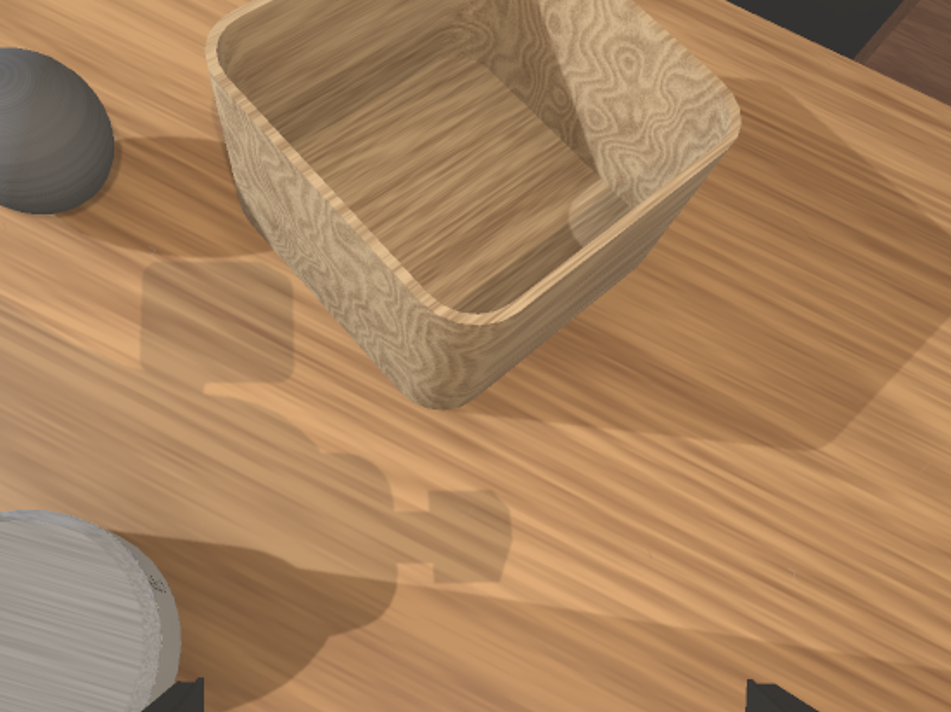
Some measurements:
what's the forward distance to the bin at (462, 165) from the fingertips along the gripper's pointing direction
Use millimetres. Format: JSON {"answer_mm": 201}
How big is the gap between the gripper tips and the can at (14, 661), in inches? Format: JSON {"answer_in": 5.9}
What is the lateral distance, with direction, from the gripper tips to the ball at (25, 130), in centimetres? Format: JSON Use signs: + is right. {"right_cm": -14.1}
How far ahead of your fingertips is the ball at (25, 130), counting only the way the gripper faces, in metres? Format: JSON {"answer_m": 0.129}
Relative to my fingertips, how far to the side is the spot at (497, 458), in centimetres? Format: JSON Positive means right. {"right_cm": 2.0}
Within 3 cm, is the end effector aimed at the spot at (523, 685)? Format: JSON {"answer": false}
